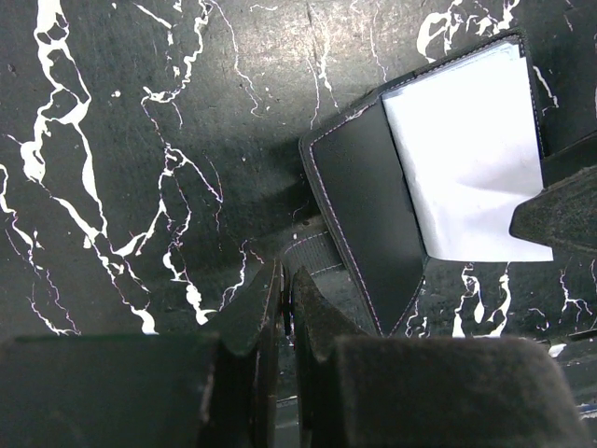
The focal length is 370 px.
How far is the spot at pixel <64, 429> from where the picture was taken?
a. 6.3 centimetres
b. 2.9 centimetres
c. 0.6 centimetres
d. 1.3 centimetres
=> b
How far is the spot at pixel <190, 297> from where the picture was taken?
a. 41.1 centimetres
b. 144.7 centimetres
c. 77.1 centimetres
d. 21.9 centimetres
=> d
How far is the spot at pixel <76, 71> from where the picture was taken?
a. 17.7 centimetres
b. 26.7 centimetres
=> a
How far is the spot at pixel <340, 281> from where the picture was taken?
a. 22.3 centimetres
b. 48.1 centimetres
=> a
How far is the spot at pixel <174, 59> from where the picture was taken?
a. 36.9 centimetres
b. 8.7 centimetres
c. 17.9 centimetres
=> c
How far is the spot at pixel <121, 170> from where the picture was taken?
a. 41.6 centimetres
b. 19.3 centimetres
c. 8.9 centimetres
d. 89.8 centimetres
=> b
